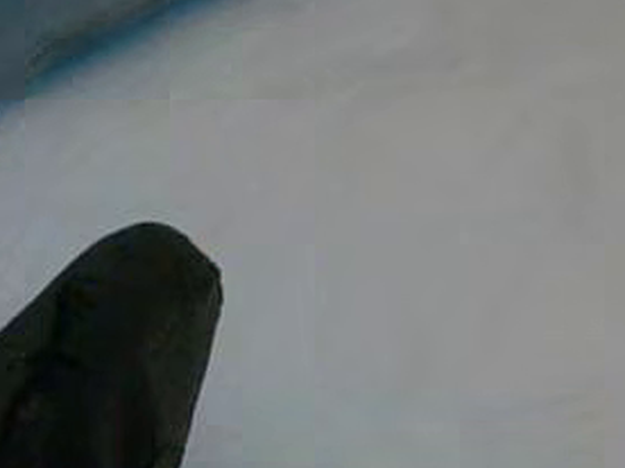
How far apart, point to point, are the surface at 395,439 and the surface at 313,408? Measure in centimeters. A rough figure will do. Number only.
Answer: 4
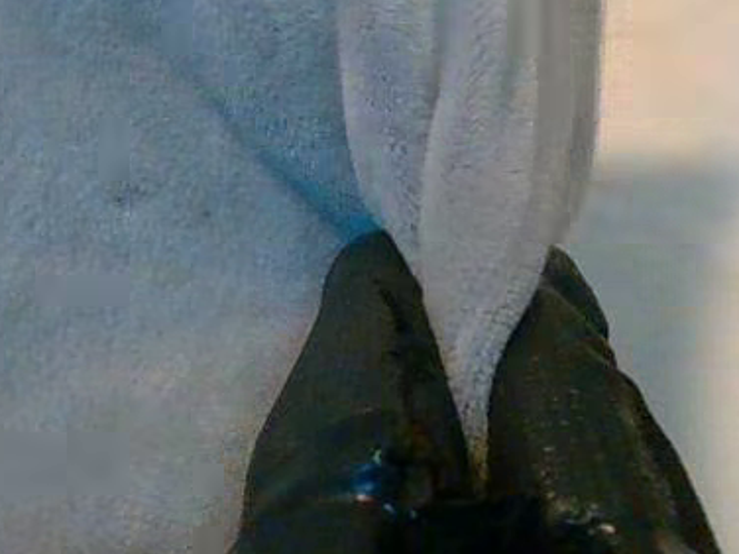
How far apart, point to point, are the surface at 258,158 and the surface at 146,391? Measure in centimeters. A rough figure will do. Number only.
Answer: 3
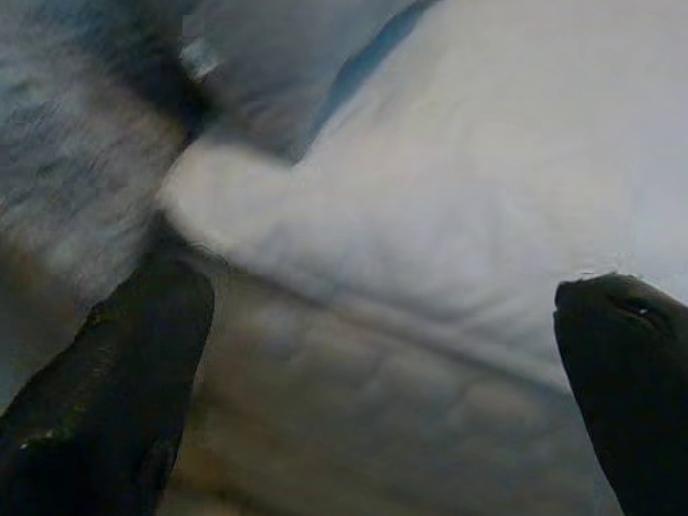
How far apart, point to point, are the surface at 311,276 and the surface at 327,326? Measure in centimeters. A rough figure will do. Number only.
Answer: 5
